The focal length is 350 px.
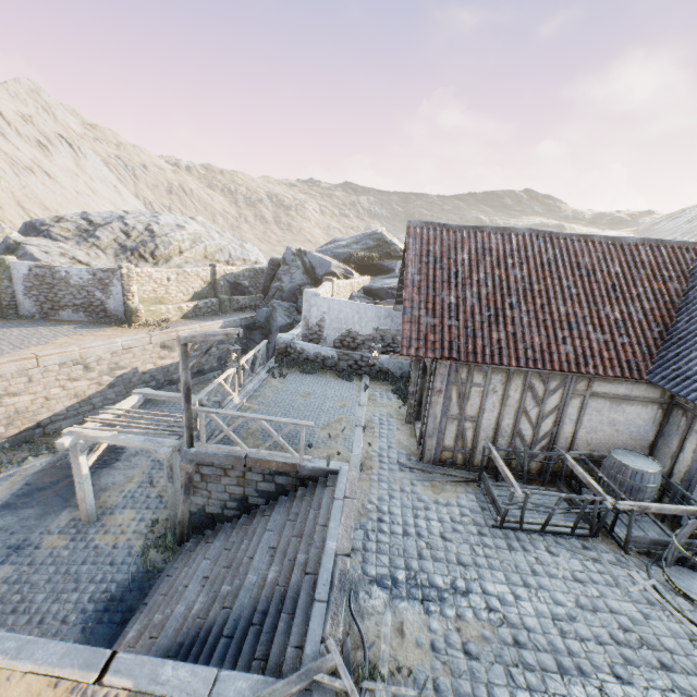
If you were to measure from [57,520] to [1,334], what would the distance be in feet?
36.0

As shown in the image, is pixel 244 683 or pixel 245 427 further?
pixel 245 427

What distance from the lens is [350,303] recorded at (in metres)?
14.6

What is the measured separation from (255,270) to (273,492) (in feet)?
70.4

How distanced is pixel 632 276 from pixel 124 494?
649 inches

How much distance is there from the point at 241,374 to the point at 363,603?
27.1 feet

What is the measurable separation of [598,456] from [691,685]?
163 inches

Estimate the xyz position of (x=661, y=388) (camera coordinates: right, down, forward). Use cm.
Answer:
(701, 89, 780)

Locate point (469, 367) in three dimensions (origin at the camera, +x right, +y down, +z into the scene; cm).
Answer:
(281, 44, 806)

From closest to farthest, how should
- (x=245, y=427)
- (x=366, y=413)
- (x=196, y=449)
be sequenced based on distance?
1. (x=196, y=449)
2. (x=245, y=427)
3. (x=366, y=413)

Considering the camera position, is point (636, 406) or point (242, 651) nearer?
point (242, 651)

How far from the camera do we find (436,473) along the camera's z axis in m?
8.59

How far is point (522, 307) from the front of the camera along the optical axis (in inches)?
336

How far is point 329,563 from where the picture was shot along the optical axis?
5996 millimetres

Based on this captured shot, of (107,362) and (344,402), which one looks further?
(107,362)

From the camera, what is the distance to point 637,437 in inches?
322

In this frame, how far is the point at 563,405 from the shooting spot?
26.7 feet

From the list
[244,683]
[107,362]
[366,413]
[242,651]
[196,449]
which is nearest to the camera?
[244,683]

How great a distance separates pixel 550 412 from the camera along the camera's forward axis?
8.18m

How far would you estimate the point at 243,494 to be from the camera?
30.0ft

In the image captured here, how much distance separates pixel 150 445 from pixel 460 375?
8.25 m

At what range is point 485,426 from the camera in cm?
847

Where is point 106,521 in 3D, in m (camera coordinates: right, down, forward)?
(-7.34, 5.23, 10.55)
